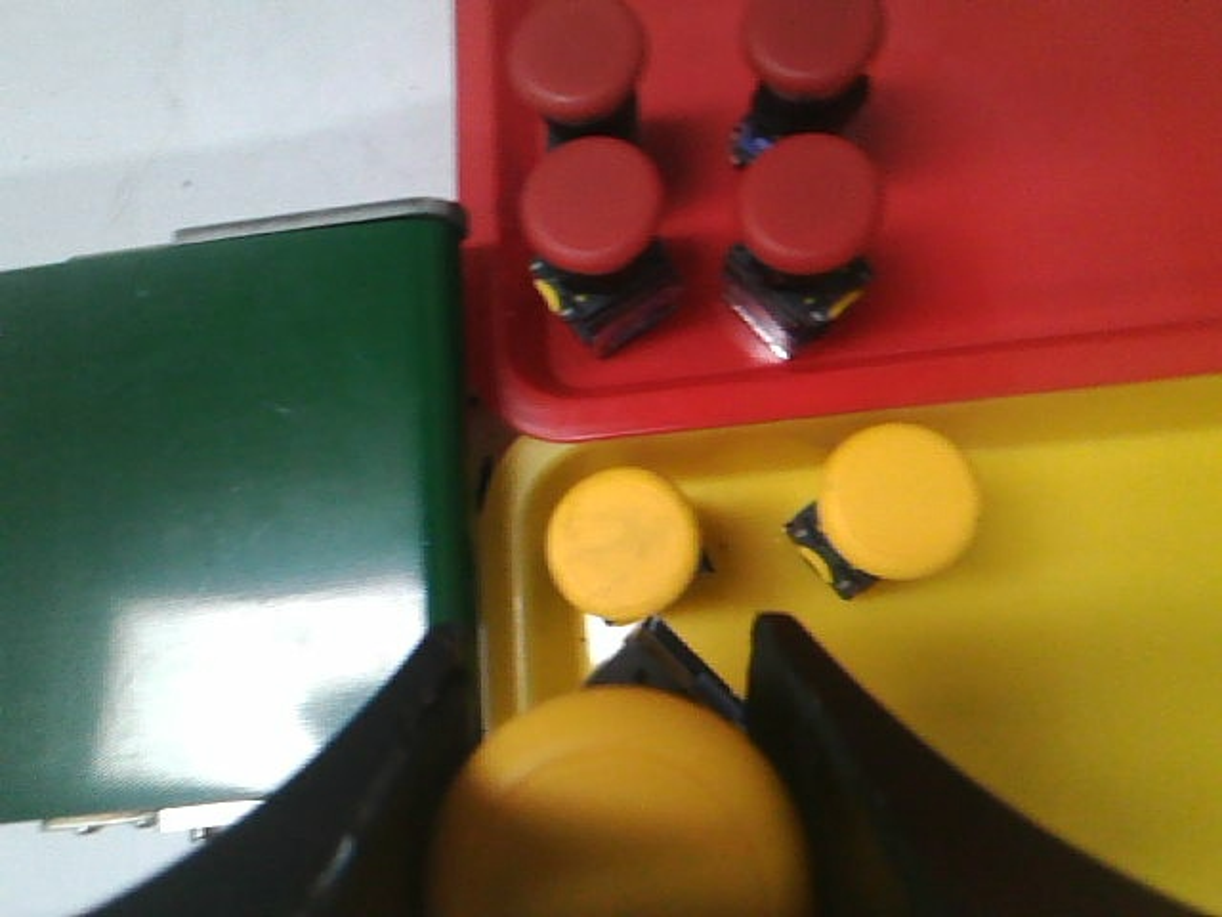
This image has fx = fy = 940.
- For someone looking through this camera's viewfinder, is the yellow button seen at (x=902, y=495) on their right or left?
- Right
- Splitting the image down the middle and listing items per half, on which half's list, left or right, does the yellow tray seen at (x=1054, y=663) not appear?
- Left
